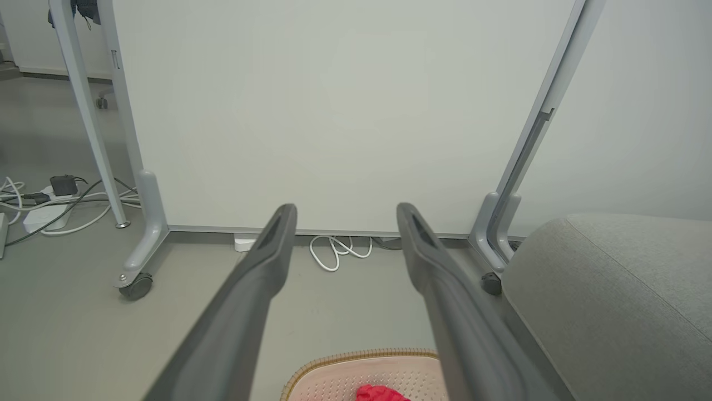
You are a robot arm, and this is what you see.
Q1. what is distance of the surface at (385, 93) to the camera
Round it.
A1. 0.62 m, roughly.

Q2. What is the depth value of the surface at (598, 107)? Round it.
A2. Its depth is about 0.70 m.

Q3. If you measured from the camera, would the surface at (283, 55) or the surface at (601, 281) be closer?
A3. I'd say the surface at (601, 281).

